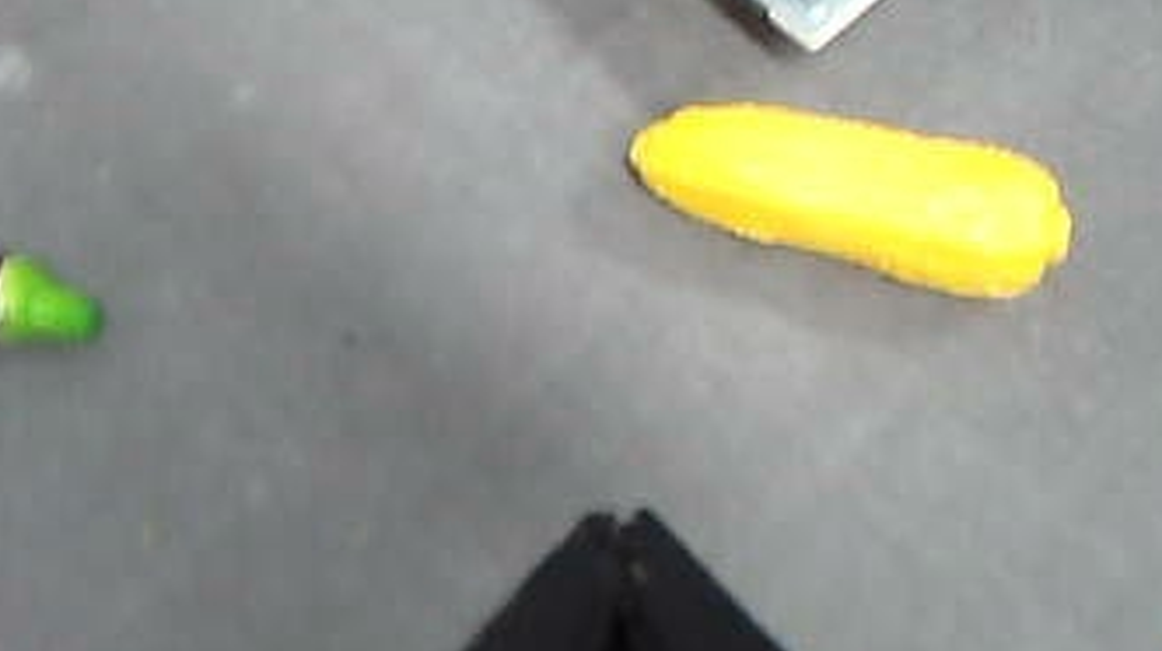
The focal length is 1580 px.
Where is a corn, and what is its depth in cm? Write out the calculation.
Location: (946, 215)
Edge pixels: (630, 156), (1070, 237)
Span in the image = √((1070 - 630)² + (237 - 156)²) = 447 px
Actual span ≈ 13.5 cm
Depth = focal length × actual span / span in the image = 1580 × 13.5 / 447 = 47.7 cm
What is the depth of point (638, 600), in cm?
11.1
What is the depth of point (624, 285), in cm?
50.8
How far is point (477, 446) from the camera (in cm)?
49.2
